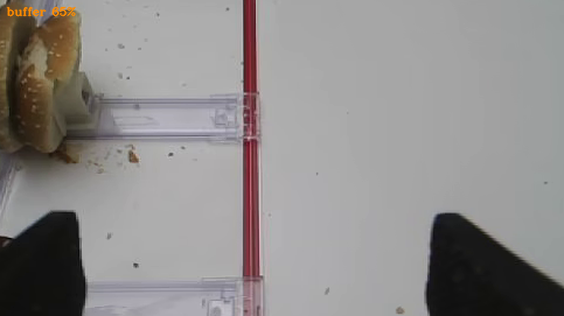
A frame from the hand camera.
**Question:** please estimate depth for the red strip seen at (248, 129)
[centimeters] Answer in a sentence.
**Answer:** Relative to the camera, the red strip seen at (248, 129) sits at a depth of 40.3 cm.

